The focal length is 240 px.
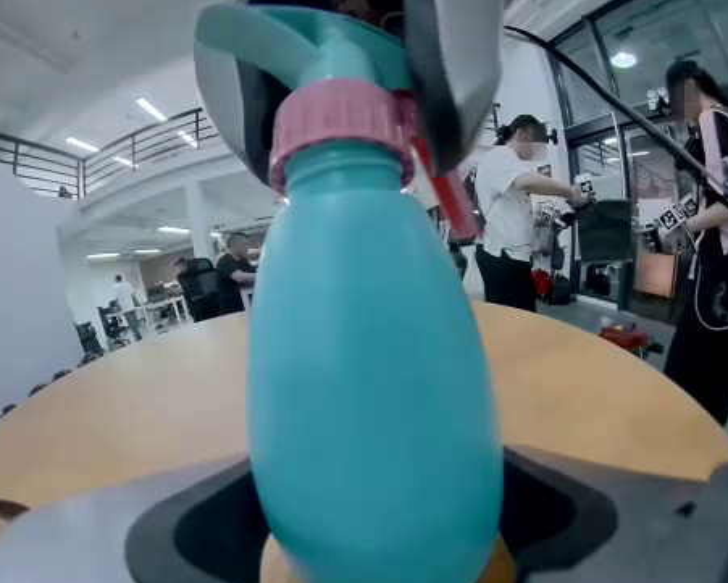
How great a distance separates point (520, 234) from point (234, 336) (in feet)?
3.836

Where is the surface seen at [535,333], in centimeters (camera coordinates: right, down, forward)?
(23.3, 5.1, 28.5)

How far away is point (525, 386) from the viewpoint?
0.180 metres

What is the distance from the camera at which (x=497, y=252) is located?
105.1 cm

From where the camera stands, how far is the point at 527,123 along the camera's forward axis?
2.960ft

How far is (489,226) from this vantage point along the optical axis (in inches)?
42.46

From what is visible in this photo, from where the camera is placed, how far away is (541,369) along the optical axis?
0.201 m

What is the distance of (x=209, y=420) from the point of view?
188 mm

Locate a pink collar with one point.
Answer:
(338, 121)

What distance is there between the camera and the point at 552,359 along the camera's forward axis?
212mm

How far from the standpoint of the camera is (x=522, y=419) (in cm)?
14.3

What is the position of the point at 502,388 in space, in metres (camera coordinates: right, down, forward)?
(0.124, 0.083, 0.185)
